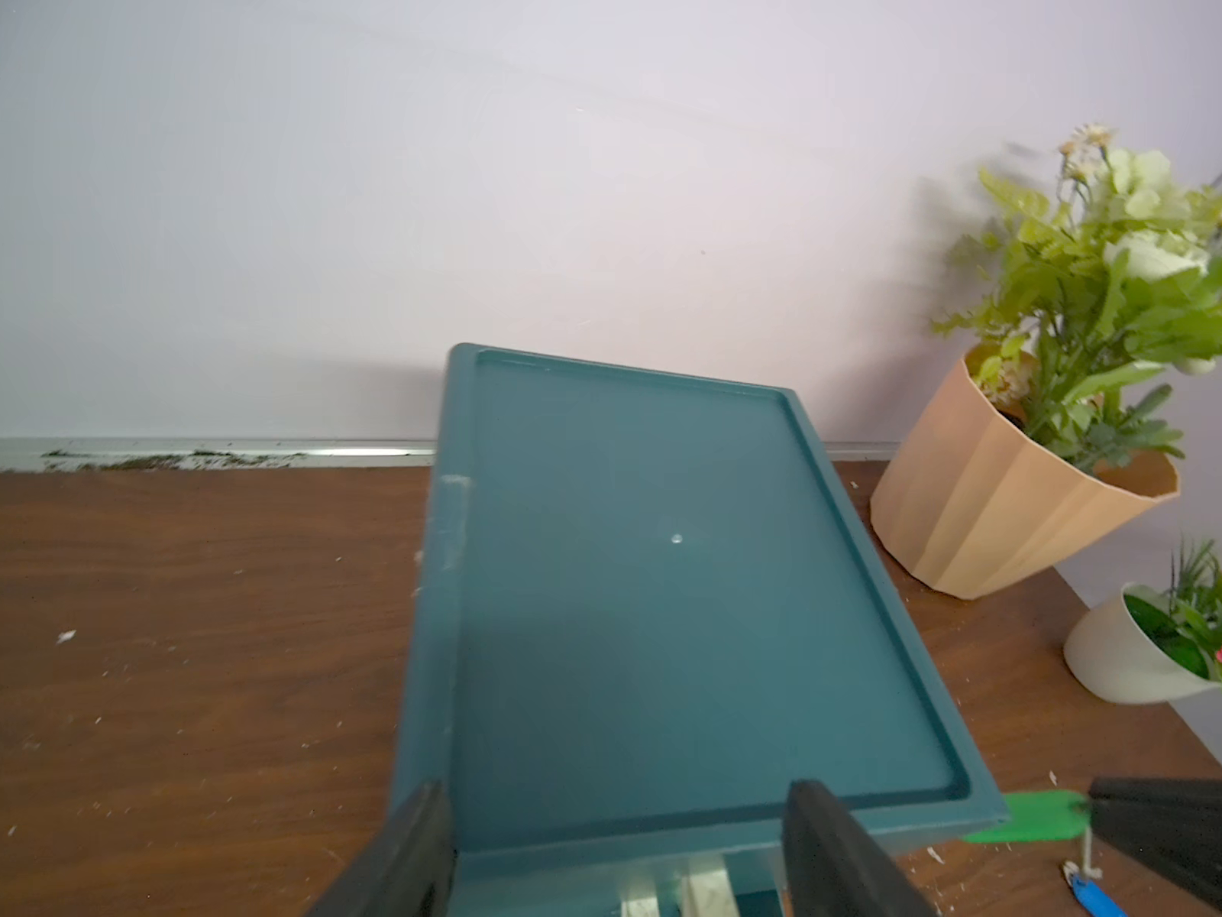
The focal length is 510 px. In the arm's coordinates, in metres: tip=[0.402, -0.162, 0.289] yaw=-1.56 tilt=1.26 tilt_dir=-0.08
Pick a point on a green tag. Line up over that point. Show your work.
Green tag: at (1023, 817)
Where the gripper would land: (565, 854)
Error right in the image ~ 0.165 m
Error up in the image ~ 0.020 m
Image right, in the arm's axes = (cos(yaw), sin(yaw)) = (cos(-1.56), sin(-1.56)) = (0.011, -1.000)
Image up, in the arm's axes = (-sin(yaw), cos(yaw)) = (1.000, 0.011)
Move = error right * image right + error up * image up = 0.165 * (0.011, -1.000) + 0.020 * (1.000, 0.011) = (0.022, -0.165) m
Goal = tip + move = (0.402, -0.162) + (0.022, -0.165) = (0.424, -0.327) m
Length of the move = sqrt(0.022**2 + (-0.165)**2) = 0.166 m
Lined up already (within 0.02 m)? 0.166 >= 0.02, so no
